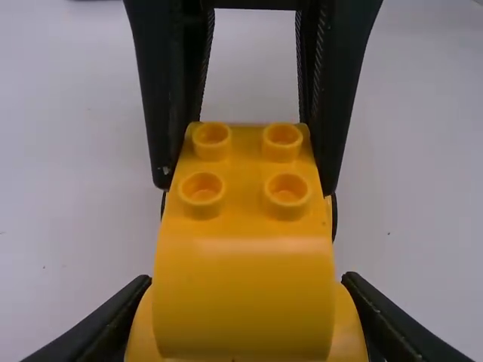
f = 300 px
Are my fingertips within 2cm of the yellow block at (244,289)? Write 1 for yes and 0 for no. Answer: 0
